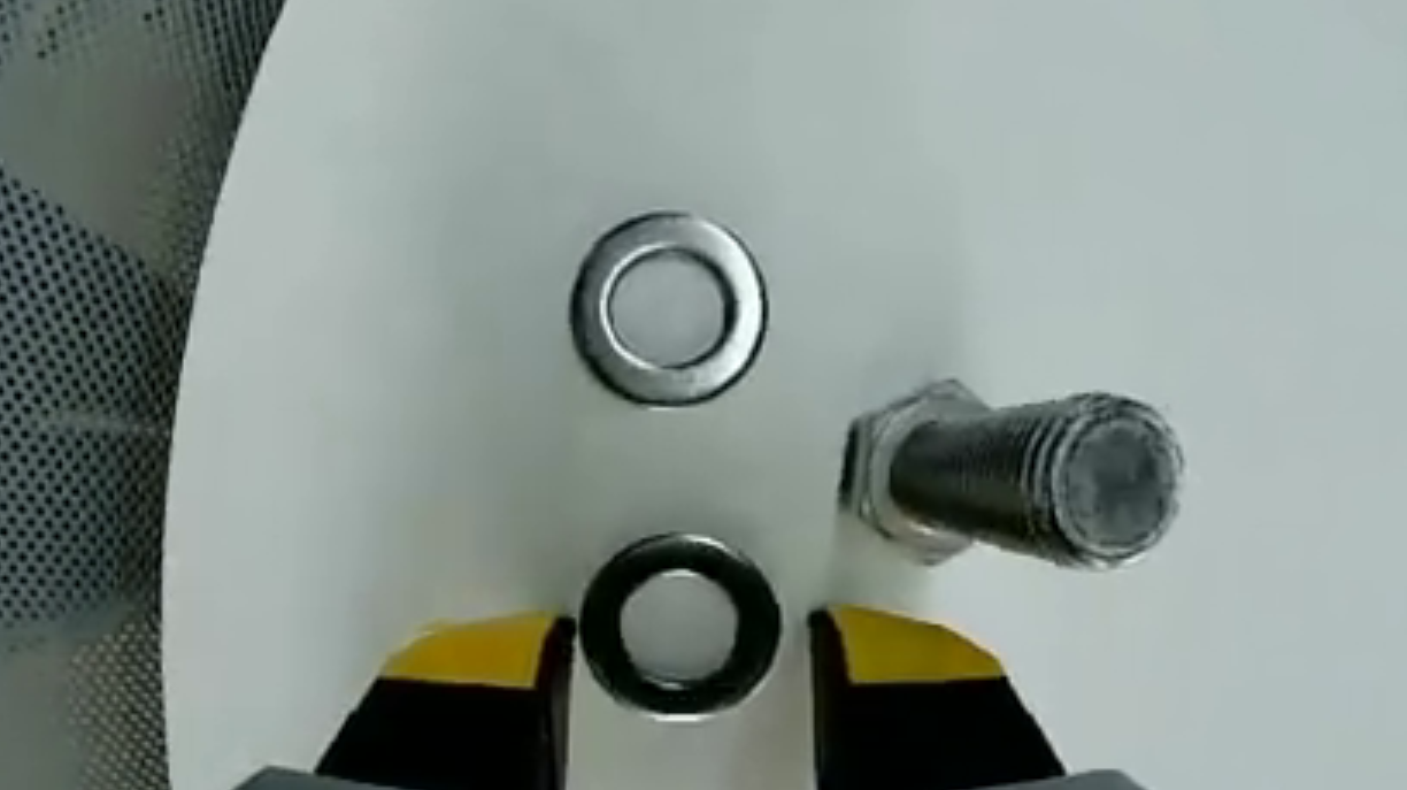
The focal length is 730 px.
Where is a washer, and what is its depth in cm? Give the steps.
Location: (663, 232)
Edges: (570, 308), (763, 308)
Span in pixels = 763 − 570 = 193 px
Physical span ≈ 3.6 cm
Distance from the camera = focal length × physical span ÷ span in pixels = 730 × 3.6 ÷ 193 = 13.6 cm
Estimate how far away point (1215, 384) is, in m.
0.13
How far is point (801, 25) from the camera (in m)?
0.15
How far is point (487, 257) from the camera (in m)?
0.14
